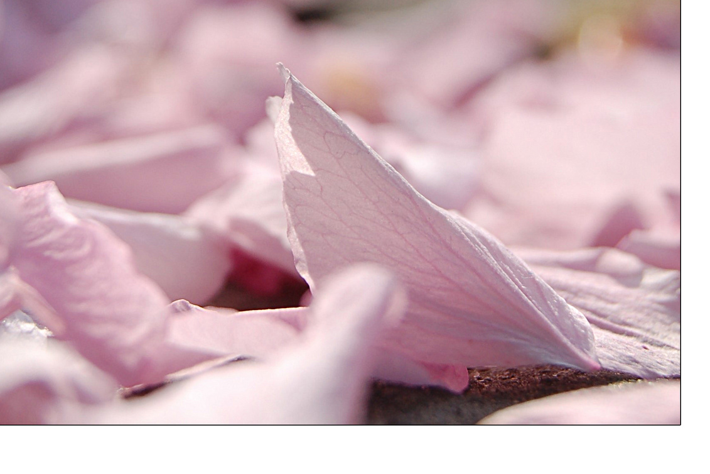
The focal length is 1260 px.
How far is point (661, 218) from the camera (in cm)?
7.9
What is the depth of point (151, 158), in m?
0.084
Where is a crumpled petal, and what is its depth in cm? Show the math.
Position in the image: (419, 251)
Edge pixels: (276, 139), (592, 369)
Span in the image = sqrt((592 - 276)^2 + (369 - 139)^2) = 391 px
True span: about 1.9 cm
Distance from the camera = focal length * true span / span in the image = 1260 * 1.9 / 391 = 6.1 cm
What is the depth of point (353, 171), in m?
0.060
